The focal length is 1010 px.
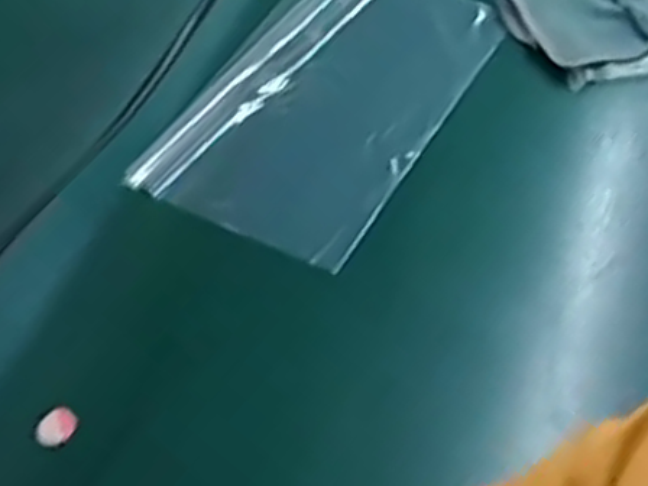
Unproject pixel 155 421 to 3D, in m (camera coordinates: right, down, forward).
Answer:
(-0.111, 0.121, 0.721)

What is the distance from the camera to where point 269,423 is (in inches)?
28.71

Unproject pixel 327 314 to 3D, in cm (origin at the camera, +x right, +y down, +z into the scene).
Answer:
(0.5, 5.3, 76.7)

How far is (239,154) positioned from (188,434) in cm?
25.6

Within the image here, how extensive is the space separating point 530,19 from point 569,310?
31.5 centimetres

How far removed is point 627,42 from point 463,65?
0.158 m

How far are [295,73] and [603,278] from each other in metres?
0.335

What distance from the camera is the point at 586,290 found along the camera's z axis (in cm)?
79.0

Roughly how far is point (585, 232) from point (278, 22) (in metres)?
0.405

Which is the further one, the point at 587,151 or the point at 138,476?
the point at 587,151

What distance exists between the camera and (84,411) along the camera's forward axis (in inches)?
28.49

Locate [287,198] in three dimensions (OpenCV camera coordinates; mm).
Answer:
(-28, -37, 839)

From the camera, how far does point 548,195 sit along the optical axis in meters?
0.834

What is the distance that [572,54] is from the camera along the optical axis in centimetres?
91.4

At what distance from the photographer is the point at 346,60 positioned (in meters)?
0.926

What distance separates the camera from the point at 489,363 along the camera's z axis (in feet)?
2.500

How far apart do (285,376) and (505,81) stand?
0.341 m

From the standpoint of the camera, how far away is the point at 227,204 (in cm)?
83.9

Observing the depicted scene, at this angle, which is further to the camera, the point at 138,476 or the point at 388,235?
the point at 388,235

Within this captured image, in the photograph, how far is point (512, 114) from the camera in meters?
0.869
